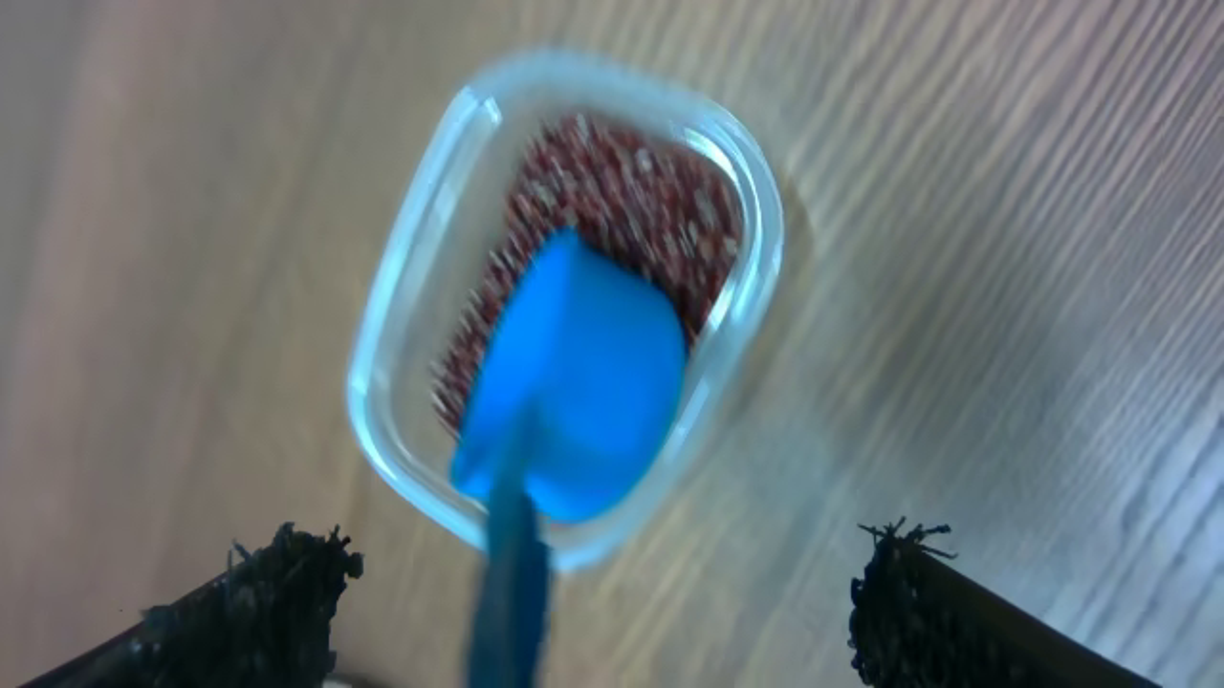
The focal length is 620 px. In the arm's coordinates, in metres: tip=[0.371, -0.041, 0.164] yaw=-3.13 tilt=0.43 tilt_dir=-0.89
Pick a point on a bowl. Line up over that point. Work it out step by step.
Bowl: at (542, 85)
Spot straight below the gripper: (719, 390)
Gap right in the image: about -0.050 m
Gap up in the image: about 0.105 m
Image right, in the arm's axes = (cos(yaw), sin(yaw)) = (cos(-3.13), sin(-3.13)) = (-1.000, -0.012)
Image up, in the arm's axes = (-sin(yaw), cos(yaw)) = (0.012, -1.000)
Move = gap right * image right + gap up * image up = -0.050 * (-1.000, -0.012) + 0.105 * (0.012, -1.000) = (0.051, -0.104) m
Target = tip + move = (0.371, -0.041) + (0.051, -0.104) = (0.422, -0.145) m
Distance to move = sqrt(0.051^2 + (-0.104)^2) = 0.116 m
Lined up to begin with (within 0.02 m)? 0.116 >= 0.02, so no
